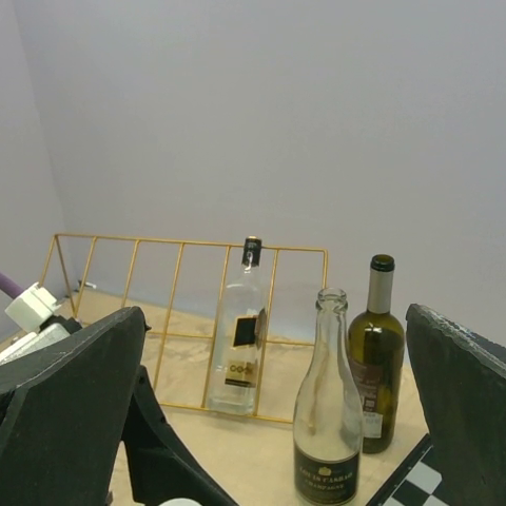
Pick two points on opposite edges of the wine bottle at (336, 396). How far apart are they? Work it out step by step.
Physical size ≈ 6.8 cm
Edge pixels: (297, 396), (358, 396)
Apparent size = 358 − 297 = 61 px
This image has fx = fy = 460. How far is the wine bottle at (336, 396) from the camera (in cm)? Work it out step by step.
Depth = focal length × physical size ÷ apparent size = 460 × 6.8 ÷ 61 = 51.3 cm
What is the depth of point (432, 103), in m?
0.672
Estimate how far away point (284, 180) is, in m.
0.814
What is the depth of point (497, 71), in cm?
62.5
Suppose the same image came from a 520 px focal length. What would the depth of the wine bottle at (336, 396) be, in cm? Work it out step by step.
Depth = focal length × physical size ÷ apparent size = 520 × 6.8 ÷ 61 = 58.0 cm
